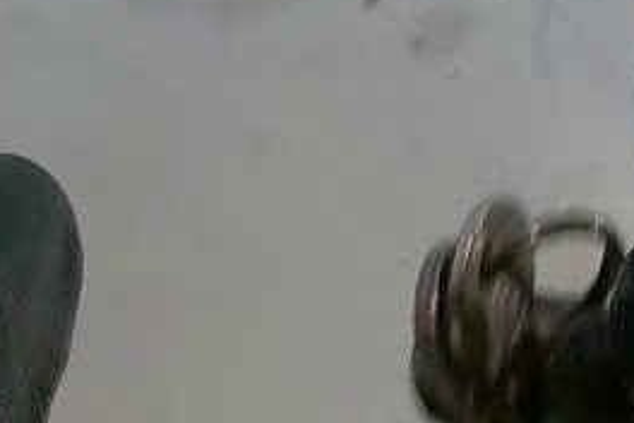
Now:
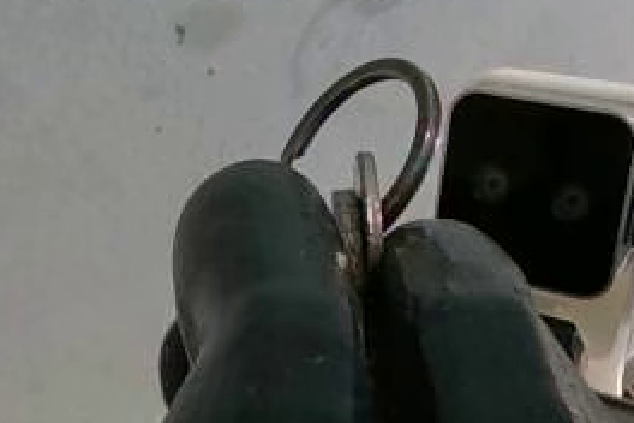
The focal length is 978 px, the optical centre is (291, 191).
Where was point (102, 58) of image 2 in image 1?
[347, 89]
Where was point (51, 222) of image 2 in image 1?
[333, 248]
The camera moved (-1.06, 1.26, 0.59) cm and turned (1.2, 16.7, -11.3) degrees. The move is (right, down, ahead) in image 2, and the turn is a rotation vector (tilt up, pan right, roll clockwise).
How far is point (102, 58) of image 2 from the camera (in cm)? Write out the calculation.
In image 1: (347, 89)
Lens distortion: small
Corrected for the turn = (347, 89) rotated by (-1.2, -16.7, 11.3) degrees = (77, 92)
Parallax in y = 92 - 58 = 34 px
Pixels from centre = 92 - 191 = -99 px
Depth = (focal length × move down - pixels from centre × move ahead) / parallax = (978 × 1.26 - (-99) × 0.59) / 34 = (1232.28 - (-58.41)) / 34 = 1290.69 / 34 = 38.0 cm
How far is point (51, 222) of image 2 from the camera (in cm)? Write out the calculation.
In image 1: (333, 248)
Lens distortion: small
Corrected for the turn = (333, 248) rotated by (-1.2, -16.7, 11.3) degrees = (30, 249)
Parallax in y = 249 - 222 = 27 px
Pixels from centre = 249 - 191 = 58 px
Depth = (focal length × move down - pixels from centre × move ahead) / parallax = (978 × 1.26 - 58 × 0.59) / 27 = (1232.28 - 34.22) / 27 = 1198.06 / 27 = 44.4 cm
